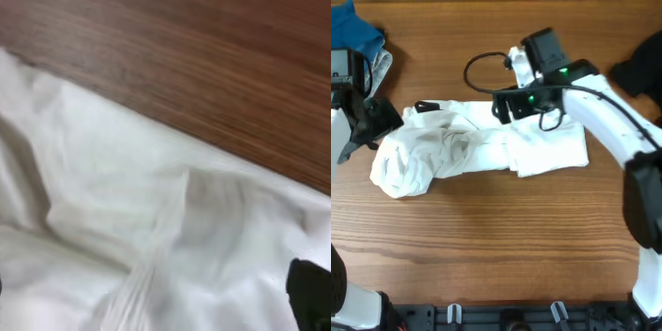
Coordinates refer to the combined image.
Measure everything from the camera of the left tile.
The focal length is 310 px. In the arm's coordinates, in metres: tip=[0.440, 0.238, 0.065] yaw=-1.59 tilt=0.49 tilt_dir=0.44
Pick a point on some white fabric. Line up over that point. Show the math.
White fabric: pixel (135, 209)
Spot straight below the gripper: (180, 226)
Offset right in the image ≈ -0.025 m
Offset up in the image ≈ 0.009 m
Image right, in the arm's axes = (cos(yaw), sin(yaw)) = (cos(-1.59), sin(-1.59)) = (-0.019, -1.000)
Image up, in the arm's axes = (-sin(yaw), cos(yaw)) = (1.000, -0.019)
Move = offset right × image right + offset up × image up = -0.025 × (-0.019, -1.000) + 0.009 × (1.000, -0.019) = (0.009, 0.025) m
New position = tip + move = (0.440, 0.238) + (0.009, 0.025) = (0.449, 0.263) m
Length of the move = √(0.009² + 0.025²) = 0.027 m
Already lined up (within 0.02 m)? 0.027 ≥ 0.02, so no
